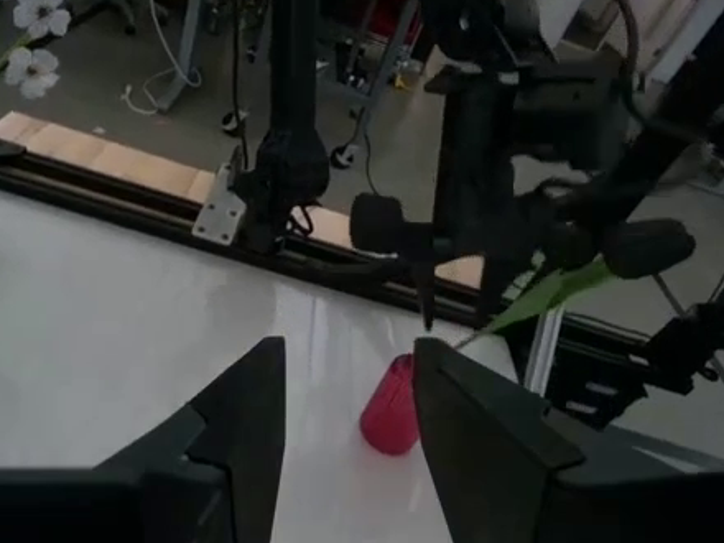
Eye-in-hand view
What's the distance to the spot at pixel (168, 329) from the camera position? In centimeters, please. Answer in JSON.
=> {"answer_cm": 54.4}
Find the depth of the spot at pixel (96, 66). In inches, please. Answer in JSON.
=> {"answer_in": 108.8}
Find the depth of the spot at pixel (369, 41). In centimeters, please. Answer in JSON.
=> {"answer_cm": 355.0}
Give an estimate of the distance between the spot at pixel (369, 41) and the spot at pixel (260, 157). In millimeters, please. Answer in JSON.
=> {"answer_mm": 3269}
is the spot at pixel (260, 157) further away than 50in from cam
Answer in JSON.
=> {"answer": false}
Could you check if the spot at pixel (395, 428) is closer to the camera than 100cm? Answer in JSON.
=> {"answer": true}
